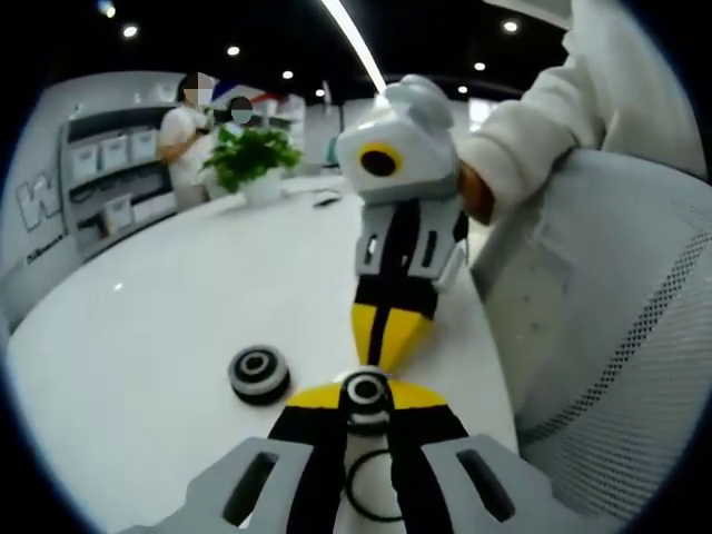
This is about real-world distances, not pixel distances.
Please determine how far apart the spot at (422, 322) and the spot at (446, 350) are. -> About 5.2 cm.
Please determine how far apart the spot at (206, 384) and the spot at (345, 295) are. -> About 15.9 cm.
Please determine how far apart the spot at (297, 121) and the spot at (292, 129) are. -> About 24.5 cm.
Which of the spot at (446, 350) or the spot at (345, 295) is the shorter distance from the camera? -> The spot at (446, 350).
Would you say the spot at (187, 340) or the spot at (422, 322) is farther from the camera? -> The spot at (187, 340).
